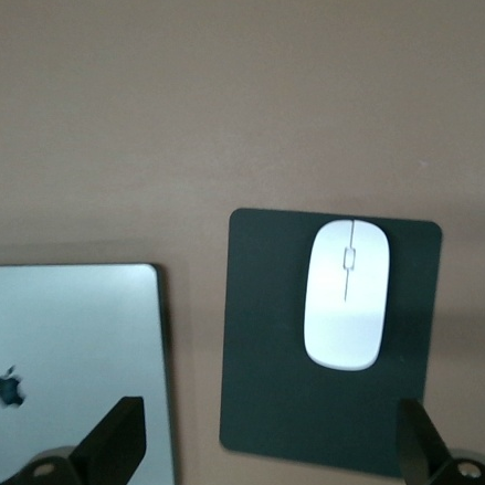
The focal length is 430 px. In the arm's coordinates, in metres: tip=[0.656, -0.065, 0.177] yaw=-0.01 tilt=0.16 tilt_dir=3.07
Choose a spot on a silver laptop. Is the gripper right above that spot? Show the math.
Silver laptop: at (46, 343)
Where the gripper would land: (317, 325)
Error right in the image: about -0.239 m
Error up in the image: about -0.023 m
Image right, in the arm's axes = (cos(yaw), sin(yaw)) = (cos(-0.01), sin(-0.01)) = (1.000, -0.010)
Image up, in the arm's axes = (-sin(yaw), cos(yaw)) = (0.010, 1.000)
Move = error right * image right + error up * image up = -0.239 * (1.000, -0.010) + (-0.023) * (0.010, 1.000) = (-0.239, -0.021) m
New position = tip + move = (0.656, -0.065) + (-0.239, -0.021) = (0.417, -0.086) m
Distance to move = sqrt((-0.239)^2 + (-0.021)^2) = 0.240 m
Lined up (within 0.02 m)? 0.240 >= 0.02, so no
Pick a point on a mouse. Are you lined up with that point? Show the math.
Mouse: at (349, 265)
Where the gripper would land: (317, 325)
Error right in the image: about 0.025 m
Error up in the image: about 0.044 m
Image right, in the arm's axes = (cos(yaw), sin(yaw)) = (cos(-0.01), sin(-0.01)) = (1.000, -0.010)
Image up, in the arm's axes = (-sin(yaw), cos(yaw)) = (0.010, 1.000)
Move = error right * image right + error up * image up = 0.025 * (1.000, -0.010) + 0.044 * (0.010, 1.000) = (0.025, 0.044) m
New position = tip + move = (0.656, -0.065) + (0.025, 0.044) = (0.681, -0.021) m
Distance to move = sqrt(0.025^2 + 0.044^2) = 0.051 m
Lined up (within 0.02 m)? 0.051 >= 0.02, so no
